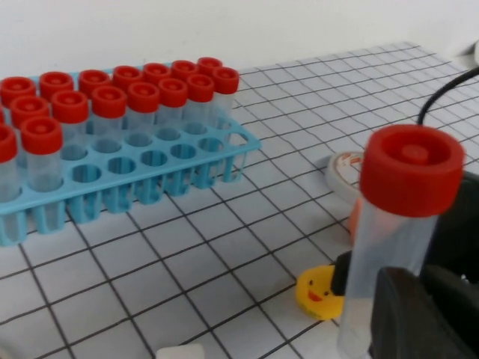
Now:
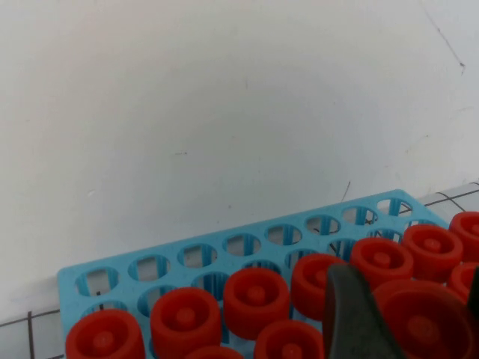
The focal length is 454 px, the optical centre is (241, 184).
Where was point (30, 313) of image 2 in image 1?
out of view
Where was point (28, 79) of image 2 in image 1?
out of view
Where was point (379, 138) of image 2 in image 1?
[161, 26]
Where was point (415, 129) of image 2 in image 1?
[187, 23]
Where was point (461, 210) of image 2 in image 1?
hidden
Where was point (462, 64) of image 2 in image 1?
out of view
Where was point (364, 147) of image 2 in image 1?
[150, 31]
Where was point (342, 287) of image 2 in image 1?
on the gripper
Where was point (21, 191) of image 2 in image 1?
out of view
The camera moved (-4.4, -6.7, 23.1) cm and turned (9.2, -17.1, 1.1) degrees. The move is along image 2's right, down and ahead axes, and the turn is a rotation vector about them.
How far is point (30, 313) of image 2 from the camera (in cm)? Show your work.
Same point in image 1: out of view, so can't triangulate
Depth ≈ 34.3 cm
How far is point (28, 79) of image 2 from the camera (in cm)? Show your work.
Same point in image 1: out of view, so can't triangulate
Depth ≈ 26.3 cm
